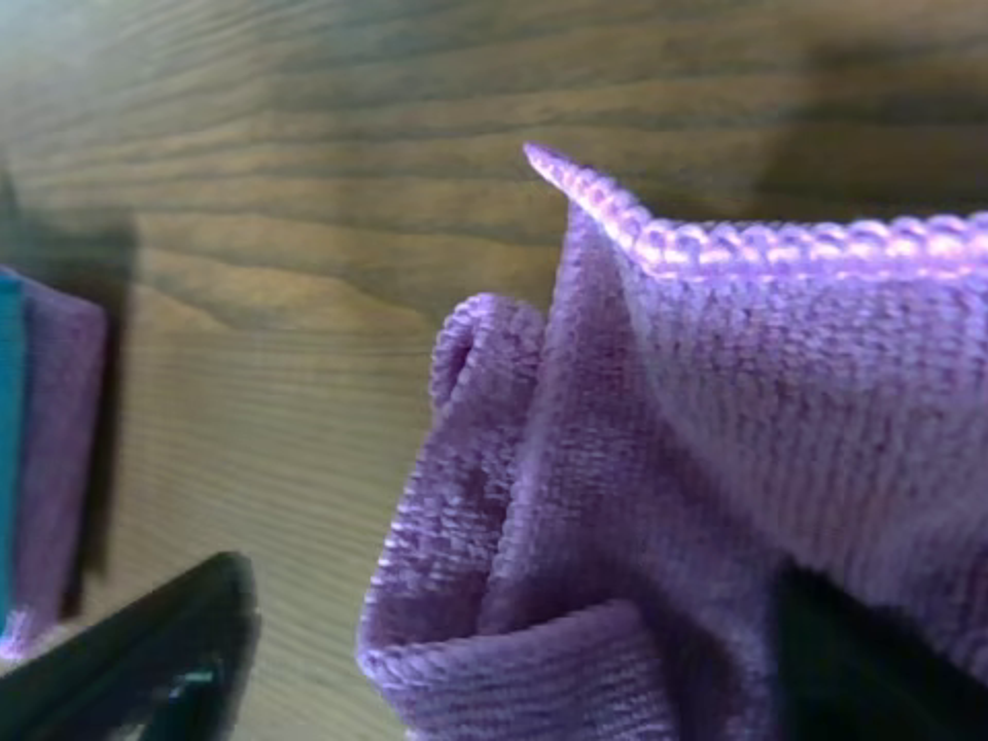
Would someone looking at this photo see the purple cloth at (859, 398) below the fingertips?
No.
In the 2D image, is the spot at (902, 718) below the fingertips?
Yes.
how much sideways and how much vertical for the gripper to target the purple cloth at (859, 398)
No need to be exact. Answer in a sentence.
Relative to where the gripper currently aims, the purple cloth at (859, 398) lies 5 cm right and 3 cm up.
